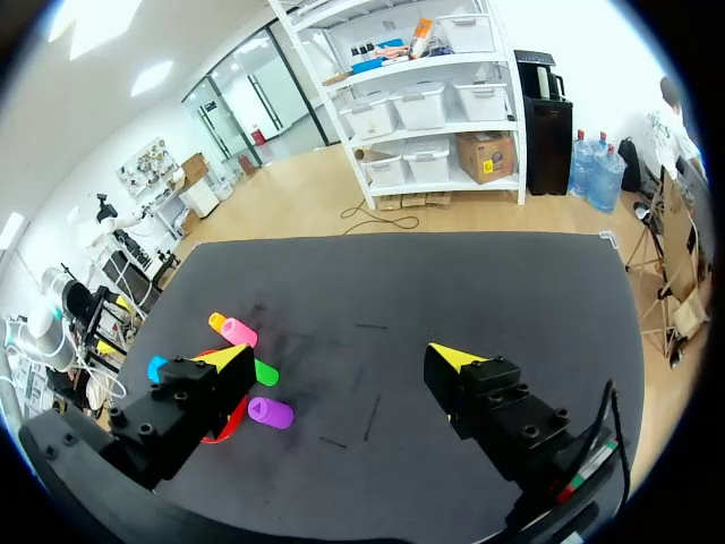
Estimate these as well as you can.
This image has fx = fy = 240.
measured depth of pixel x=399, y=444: 19.9 centimeters.
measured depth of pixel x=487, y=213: 130.4 centimeters.
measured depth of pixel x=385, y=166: 145.0 centimeters.
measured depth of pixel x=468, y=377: 7.2 centimeters.
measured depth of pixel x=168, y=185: 314.1 centimeters.
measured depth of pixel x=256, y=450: 23.8 centimeters.
